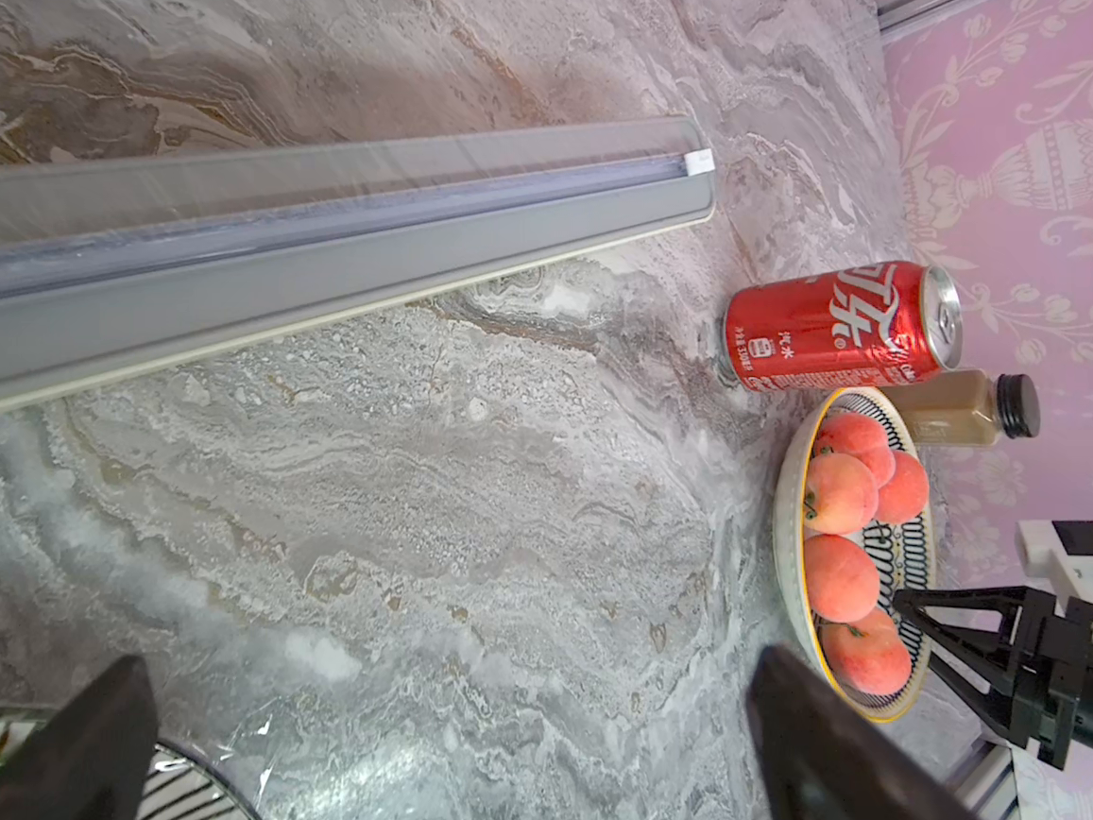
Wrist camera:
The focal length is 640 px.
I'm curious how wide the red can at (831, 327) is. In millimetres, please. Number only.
61

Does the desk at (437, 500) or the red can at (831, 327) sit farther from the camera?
red can

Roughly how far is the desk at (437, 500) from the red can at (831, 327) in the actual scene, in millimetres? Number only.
246

